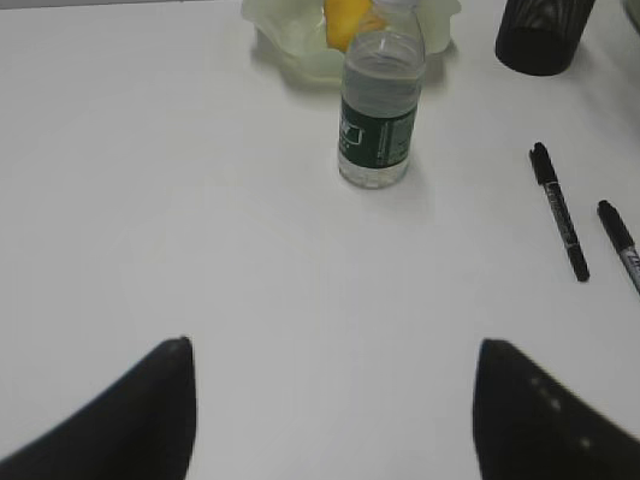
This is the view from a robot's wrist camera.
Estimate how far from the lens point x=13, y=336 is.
39.5 cm
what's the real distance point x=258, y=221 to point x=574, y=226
24.9 cm
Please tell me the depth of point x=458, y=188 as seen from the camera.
49.2 cm
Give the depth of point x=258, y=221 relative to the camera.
46.2 cm
